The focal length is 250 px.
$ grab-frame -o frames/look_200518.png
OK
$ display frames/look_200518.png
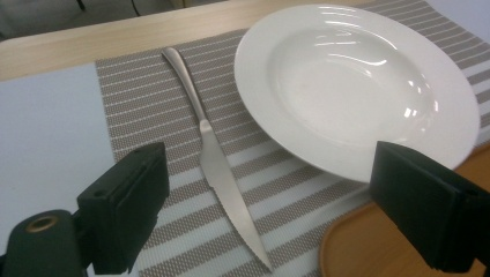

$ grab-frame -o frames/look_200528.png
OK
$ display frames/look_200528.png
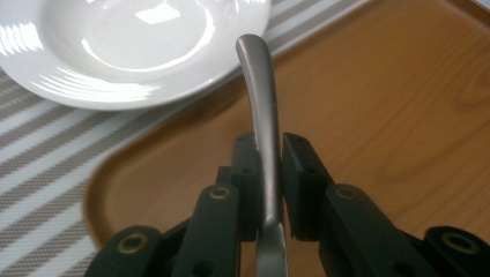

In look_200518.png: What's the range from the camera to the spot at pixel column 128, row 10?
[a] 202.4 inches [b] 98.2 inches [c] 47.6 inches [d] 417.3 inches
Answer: c
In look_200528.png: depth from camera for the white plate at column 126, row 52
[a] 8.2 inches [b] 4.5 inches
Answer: a
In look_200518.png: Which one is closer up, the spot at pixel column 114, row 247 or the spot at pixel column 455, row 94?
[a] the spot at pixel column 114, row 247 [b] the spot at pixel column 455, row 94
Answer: a
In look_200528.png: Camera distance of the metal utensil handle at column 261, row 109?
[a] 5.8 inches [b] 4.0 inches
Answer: b
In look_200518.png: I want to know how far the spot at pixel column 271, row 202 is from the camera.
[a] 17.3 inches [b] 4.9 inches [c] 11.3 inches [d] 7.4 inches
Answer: d
